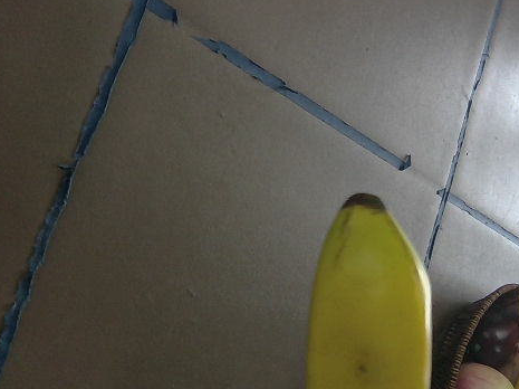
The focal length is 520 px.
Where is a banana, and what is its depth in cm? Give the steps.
Pixel: (368, 372)
Edge pixels: (310, 316), (429, 323)
Size in pixels = √((429 − 310)² + (323 − 316)²) = 119 px
Physical size ≈ 3.2 cm
Distance = focal length × physical size / size in pixels = 520 × 3.2 / 119 = 14.0 cm
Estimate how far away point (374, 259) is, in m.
0.136
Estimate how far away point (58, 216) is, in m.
0.291
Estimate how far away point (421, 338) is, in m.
0.135
